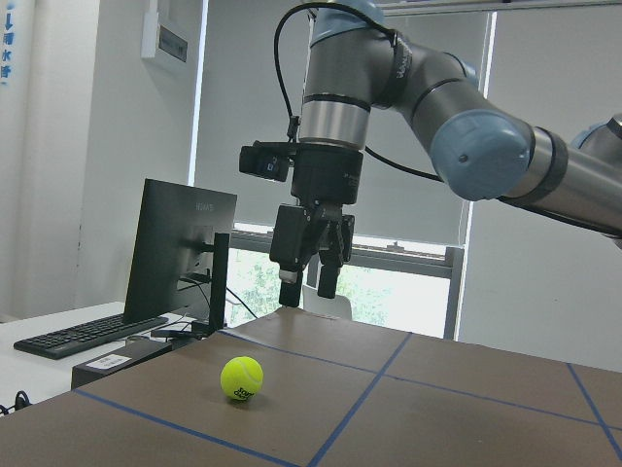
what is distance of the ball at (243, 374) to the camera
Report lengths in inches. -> 28.3 in.
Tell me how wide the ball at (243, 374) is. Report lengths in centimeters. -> 6.7 cm.
